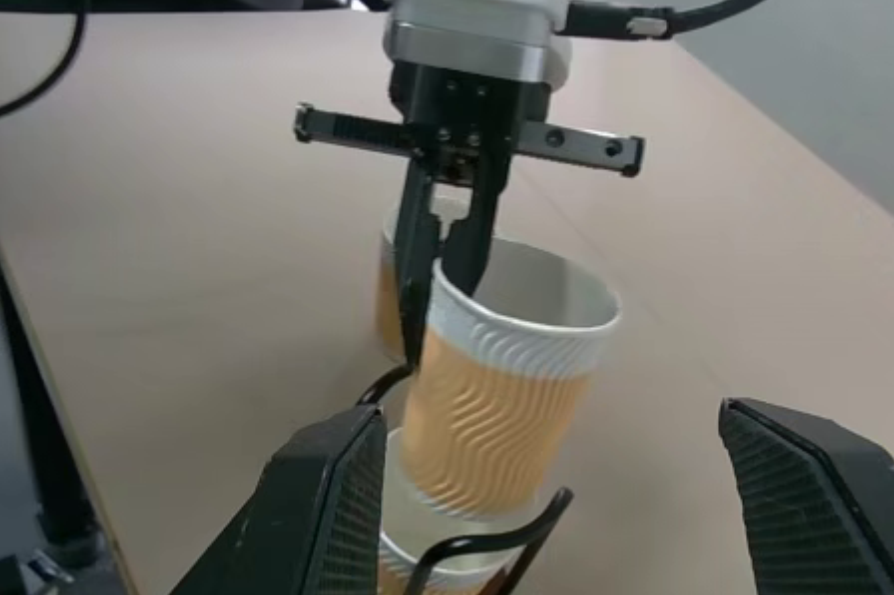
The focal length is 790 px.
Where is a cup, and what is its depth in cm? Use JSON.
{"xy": [511, 352], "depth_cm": 26.1}
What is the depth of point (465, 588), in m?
0.323
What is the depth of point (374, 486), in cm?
9.3
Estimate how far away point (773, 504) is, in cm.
8.9
